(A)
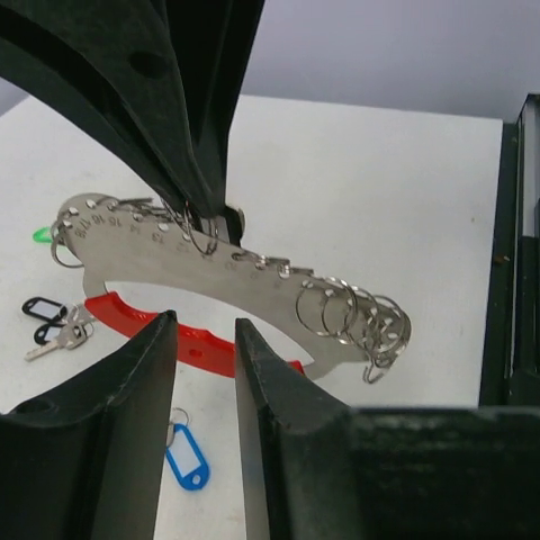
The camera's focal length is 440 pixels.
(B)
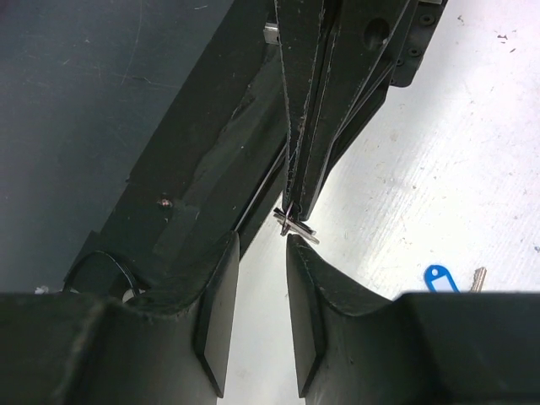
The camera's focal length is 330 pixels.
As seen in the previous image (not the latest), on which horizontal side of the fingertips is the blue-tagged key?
Left
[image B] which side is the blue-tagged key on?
Right
